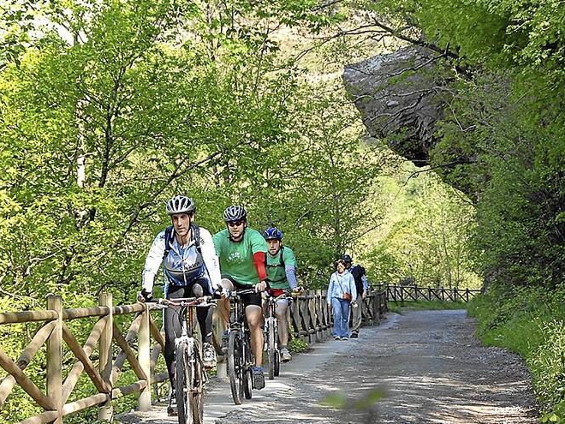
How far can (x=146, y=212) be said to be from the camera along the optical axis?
19206mm

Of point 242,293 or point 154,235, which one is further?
point 154,235

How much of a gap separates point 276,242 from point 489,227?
10573mm

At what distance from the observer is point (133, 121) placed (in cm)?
1819

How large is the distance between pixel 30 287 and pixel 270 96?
6.65m

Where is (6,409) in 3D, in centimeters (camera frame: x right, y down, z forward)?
(-472, 336, 1573)

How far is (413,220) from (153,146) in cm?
5647

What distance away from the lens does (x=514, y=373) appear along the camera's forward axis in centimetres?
1392

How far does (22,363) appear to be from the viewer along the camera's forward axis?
7127 mm

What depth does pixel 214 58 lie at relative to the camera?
2056 centimetres

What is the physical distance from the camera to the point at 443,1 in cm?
1595

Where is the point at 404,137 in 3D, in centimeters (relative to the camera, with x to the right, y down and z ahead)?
(486, -297, 3674)

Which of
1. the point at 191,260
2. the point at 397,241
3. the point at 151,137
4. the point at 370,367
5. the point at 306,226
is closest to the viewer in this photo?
the point at 191,260

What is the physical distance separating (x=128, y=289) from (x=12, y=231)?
2.74 metres

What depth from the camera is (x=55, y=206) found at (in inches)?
669

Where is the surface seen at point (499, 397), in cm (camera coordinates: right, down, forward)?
(265, 227, 1127)

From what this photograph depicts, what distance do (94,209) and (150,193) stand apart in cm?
165

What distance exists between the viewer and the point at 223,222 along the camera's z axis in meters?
19.9

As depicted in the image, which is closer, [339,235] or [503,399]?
[503,399]

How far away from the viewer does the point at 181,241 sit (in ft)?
28.9

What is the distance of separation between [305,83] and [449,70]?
506cm

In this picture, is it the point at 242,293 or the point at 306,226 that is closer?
the point at 242,293

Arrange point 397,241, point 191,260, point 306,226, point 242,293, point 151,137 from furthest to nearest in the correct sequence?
point 397,241
point 306,226
point 151,137
point 242,293
point 191,260
